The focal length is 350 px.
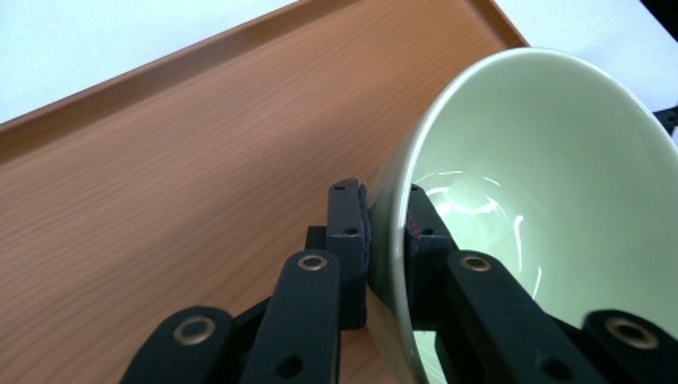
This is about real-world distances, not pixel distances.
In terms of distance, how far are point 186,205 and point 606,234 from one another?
167mm

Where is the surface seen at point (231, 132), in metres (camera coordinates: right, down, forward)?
(-0.051, -0.028, 0.162)

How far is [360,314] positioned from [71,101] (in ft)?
0.455

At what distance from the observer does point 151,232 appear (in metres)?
0.139

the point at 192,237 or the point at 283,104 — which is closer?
the point at 192,237

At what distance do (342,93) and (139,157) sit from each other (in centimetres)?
10.4

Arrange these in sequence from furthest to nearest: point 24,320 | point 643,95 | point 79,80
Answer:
point 643,95 > point 79,80 > point 24,320

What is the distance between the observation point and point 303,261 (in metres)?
0.072

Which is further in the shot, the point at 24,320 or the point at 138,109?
the point at 138,109

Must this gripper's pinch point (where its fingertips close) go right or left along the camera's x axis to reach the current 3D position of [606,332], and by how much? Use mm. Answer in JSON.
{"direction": "right", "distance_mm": 34}

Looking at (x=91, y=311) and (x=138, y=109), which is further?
(x=138, y=109)

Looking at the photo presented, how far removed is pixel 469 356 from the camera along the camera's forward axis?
63 millimetres

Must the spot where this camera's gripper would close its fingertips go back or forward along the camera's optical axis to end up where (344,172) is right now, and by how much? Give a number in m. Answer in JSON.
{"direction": "forward", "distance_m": 0.062}

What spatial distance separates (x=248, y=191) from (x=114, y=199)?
0.173ft

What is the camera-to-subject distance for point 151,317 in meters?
0.131

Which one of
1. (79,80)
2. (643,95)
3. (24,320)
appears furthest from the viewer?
(643,95)

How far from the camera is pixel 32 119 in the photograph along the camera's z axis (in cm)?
12.9

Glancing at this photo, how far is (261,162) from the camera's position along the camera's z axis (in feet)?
0.534

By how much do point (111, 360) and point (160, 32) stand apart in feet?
0.471

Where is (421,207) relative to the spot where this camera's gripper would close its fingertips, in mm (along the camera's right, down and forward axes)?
(11, -4, -27)

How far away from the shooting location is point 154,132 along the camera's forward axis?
15.1 centimetres

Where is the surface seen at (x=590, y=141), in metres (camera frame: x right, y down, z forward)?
(0.087, -0.018, 0.119)

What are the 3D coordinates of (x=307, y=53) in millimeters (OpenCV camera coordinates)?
(-17, -76, 189)

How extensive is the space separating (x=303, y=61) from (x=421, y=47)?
0.263 feet

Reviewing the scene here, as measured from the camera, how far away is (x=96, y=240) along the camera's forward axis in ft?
0.434

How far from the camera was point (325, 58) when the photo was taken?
0.628ft

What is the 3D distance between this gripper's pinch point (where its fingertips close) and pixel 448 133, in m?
0.052
